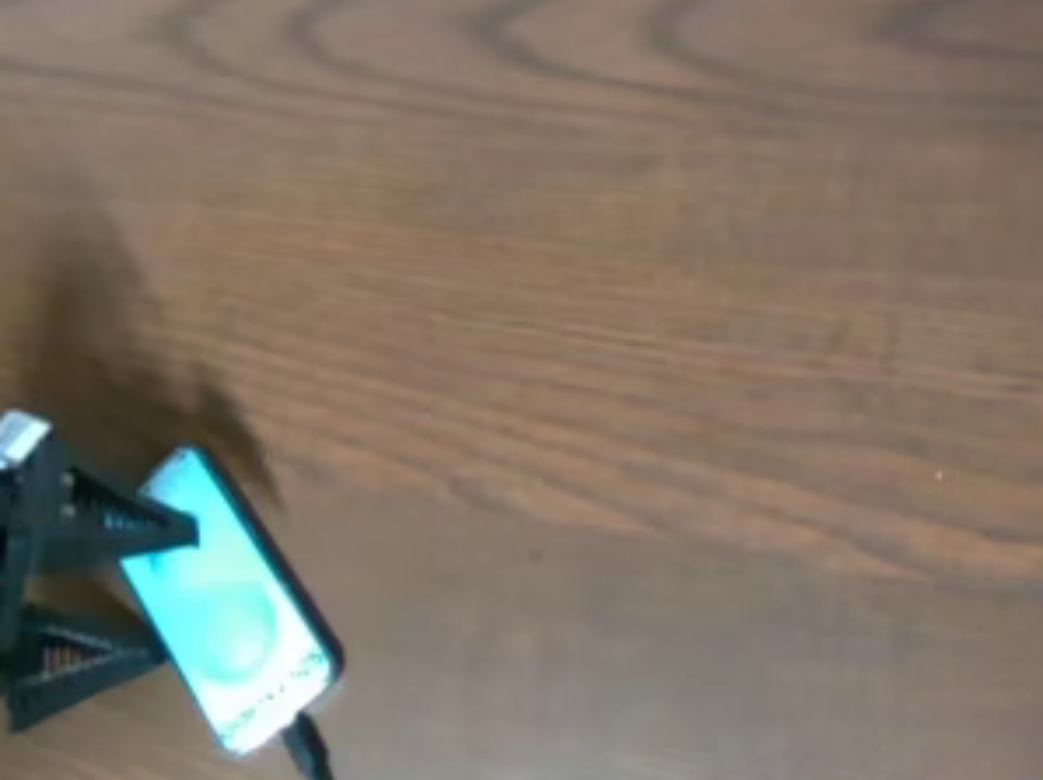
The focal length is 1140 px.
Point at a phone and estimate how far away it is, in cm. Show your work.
Pixel: (225, 599)
Endpoints: (162, 635), (282, 556)
Size in pixels = √((282 − 162)² + (635 − 556)²) = 144 px
True size ≈ 6.8 cm
Depth = focal length × true size ÷ size in pixels = 1140 × 6.8 ÷ 144 = 53.8 cm
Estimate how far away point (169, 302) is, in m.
0.615
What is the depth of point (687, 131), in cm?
53.0
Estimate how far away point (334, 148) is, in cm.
60.0
